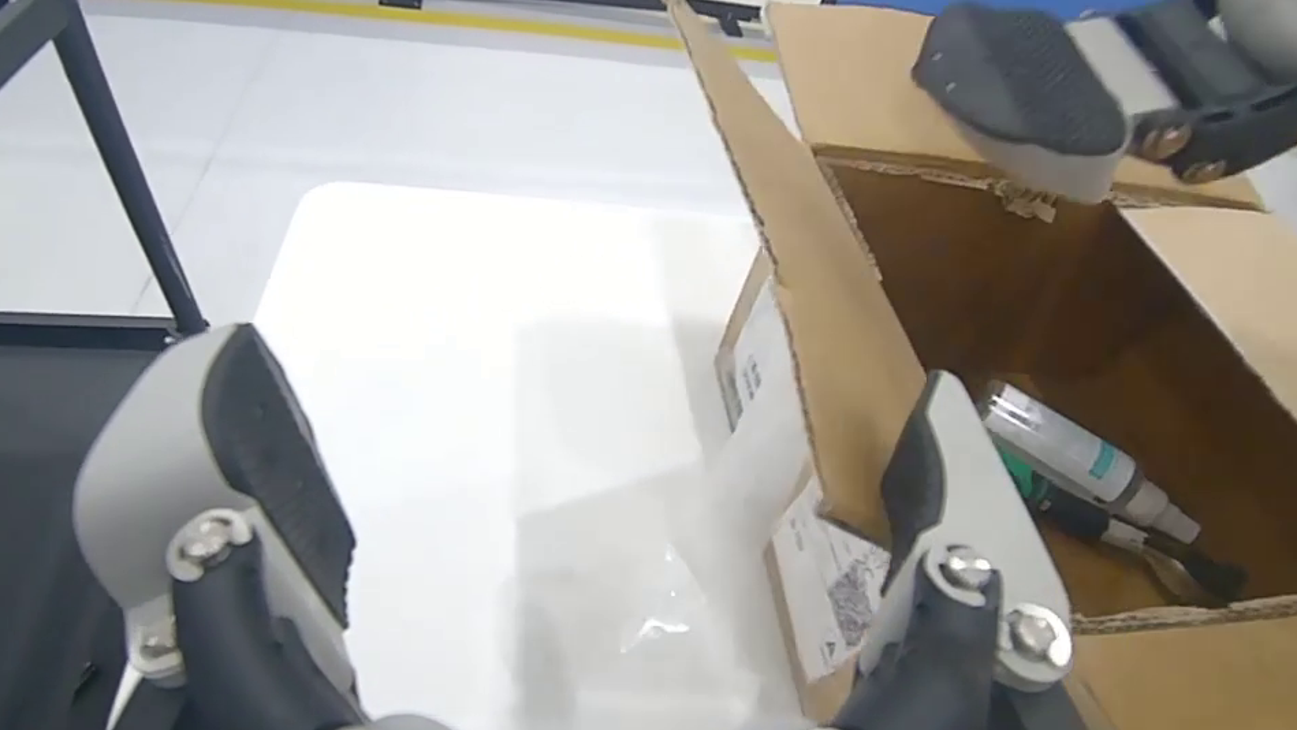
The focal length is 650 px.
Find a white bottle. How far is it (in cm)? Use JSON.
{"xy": [1084, 462], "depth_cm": 36.9}
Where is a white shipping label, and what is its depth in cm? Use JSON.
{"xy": [834, 577], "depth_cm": 27.3}
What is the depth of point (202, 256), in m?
1.32
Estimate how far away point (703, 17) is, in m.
2.38
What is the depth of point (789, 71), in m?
0.34
